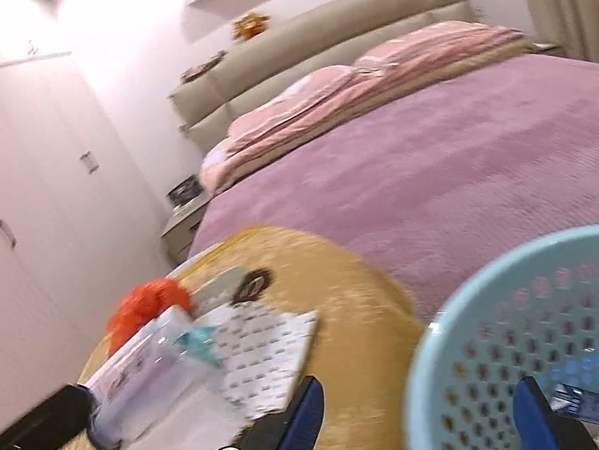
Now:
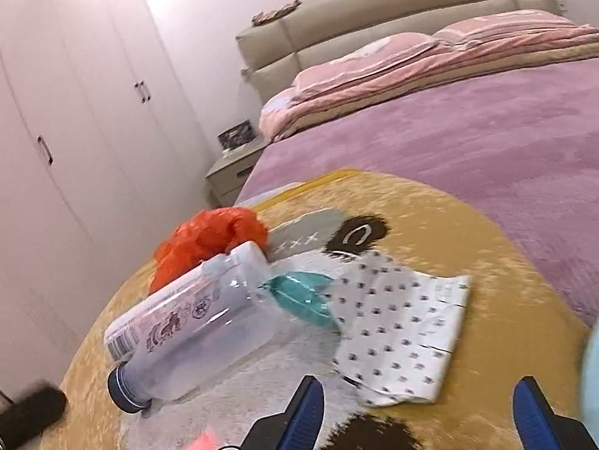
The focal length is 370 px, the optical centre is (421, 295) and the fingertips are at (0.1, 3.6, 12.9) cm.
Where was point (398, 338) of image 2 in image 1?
[268, 366]
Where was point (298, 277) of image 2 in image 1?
[199, 332]
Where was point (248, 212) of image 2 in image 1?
[172, 281]
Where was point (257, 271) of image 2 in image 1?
[179, 329]
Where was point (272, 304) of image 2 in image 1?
[189, 354]
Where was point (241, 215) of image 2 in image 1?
[165, 285]
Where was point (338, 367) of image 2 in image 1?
[225, 395]
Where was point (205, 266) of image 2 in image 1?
[143, 331]
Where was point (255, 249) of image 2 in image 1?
[178, 311]
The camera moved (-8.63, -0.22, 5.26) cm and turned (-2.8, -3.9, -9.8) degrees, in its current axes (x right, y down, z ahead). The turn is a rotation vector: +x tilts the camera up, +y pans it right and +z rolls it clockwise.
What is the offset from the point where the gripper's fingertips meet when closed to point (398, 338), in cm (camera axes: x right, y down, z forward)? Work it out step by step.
Match in image 1: (268, 366)
Lens distortion: too large to triangulate
Depth ≈ 20.1 cm
Right of the camera = (x − centre x) × depth / focal length = (398 − 421) × 20.1 / 370 = -1.2 cm
Down from the camera = (y − centre y) × depth / focal length = (338 − 295) × 20.1 / 370 = 2.3 cm
Offset = (right, down, depth) − fingertips = (-1.2, 2.3, 20.1) − (0.1, 3.6, 12.9) = (-1.3, -1.3, 7.2) cm
Is that point where the fingertips would close? no
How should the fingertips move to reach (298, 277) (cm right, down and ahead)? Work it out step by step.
Match in image 1: (199, 332)
Lens distortion: too large to triangulate
Depth ≈ 21.1 cm
Right of the camera ≈ -7.4 cm
Down from the camera ≈ -1.0 cm
Offset = (right, down, depth) − fingertips = (-7.4, -1.0, 21.1) − (0.1, 3.6, 12.9) = (-7.5, -4.6, 8.2) cm
Is that point where the fingertips would close? no
